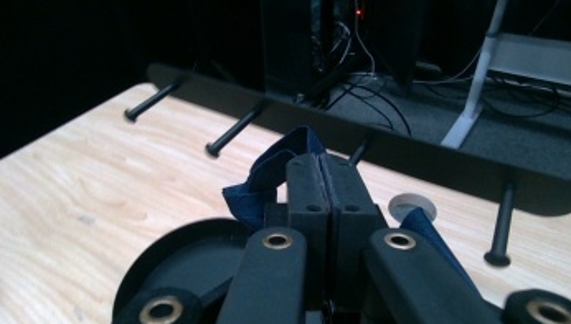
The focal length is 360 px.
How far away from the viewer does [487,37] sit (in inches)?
51.88

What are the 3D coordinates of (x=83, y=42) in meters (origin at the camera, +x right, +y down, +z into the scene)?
(-0.643, -0.381, 1.151)

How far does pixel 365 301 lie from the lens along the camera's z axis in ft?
0.254

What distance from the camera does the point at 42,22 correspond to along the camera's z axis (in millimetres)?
1038

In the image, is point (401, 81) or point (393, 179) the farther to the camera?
point (401, 81)

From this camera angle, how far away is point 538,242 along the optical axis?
335 mm

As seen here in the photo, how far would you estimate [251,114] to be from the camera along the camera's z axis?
0.201m

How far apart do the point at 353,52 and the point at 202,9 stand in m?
0.829

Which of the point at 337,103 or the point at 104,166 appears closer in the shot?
the point at 104,166

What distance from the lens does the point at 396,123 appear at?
1.594 metres

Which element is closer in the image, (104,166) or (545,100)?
(104,166)

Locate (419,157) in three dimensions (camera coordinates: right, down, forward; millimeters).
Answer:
(62, -2, 166)

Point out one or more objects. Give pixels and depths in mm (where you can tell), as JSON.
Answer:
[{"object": "dark blue cloth", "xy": [263, 190]}, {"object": "black peg rack", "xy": [443, 164], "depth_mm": 161}, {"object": "black oval tray", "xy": [155, 265], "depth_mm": 347}]

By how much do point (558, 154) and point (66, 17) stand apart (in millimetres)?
1775

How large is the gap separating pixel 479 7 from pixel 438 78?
0.374 m

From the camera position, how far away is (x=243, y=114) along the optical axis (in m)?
0.214

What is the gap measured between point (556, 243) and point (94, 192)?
51.2 cm

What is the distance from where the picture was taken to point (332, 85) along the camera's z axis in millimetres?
1811
